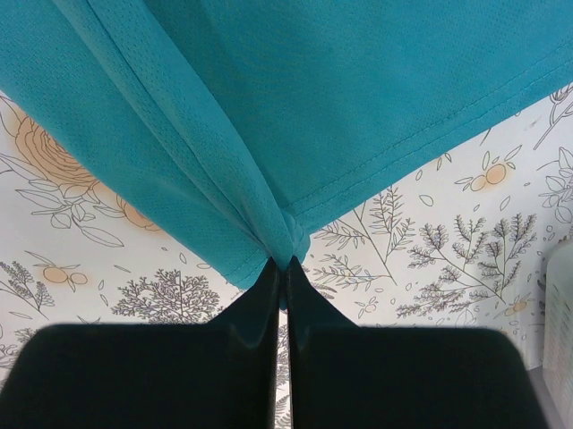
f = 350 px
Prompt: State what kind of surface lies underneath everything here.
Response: It is a white surface printed with line drawings of plants and flowers, with some orange accents.

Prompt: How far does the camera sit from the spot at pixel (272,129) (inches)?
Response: Approx. 6.1 inches

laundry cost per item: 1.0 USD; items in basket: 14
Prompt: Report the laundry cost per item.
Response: 1.0 USD per item

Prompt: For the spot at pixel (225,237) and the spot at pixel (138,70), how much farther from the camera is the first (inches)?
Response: Approx. 2.2 inches

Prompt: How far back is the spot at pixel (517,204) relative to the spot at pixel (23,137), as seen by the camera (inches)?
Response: Approx. 2.6 inches

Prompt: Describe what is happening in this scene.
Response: A dark gripper at the bottom of the view is pinching a piece of teal fabric, bunching it into folds where the jaws meet. The fabric has a stitched hem and is spread over a white cloth printed with plants and flowers. A translucent whitish object is partly visible at the right edge.

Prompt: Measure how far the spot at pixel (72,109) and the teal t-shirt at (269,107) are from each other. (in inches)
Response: Approx. 3.0 inches

